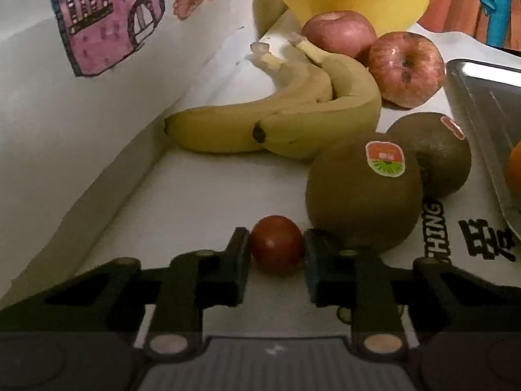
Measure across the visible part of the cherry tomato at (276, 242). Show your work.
Real size ≈ 2.6 cm
Opposite edges: (274, 215), (279, 276)
Size in the image = √((279 − 274)² + (276 − 215)²) = 61 px
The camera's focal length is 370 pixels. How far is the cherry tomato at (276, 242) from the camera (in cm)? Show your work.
Depth = focal length × real size ÷ size in the image = 370 × 2.6 ÷ 61 = 15.8 cm
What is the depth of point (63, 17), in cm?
11.5
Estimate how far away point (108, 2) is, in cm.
13.7
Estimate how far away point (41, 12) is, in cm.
10.3
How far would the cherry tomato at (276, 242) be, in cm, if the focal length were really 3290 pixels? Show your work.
Depth = focal length × real size ÷ size in the image = 3290 × 2.6 ÷ 61 = 140.2 cm
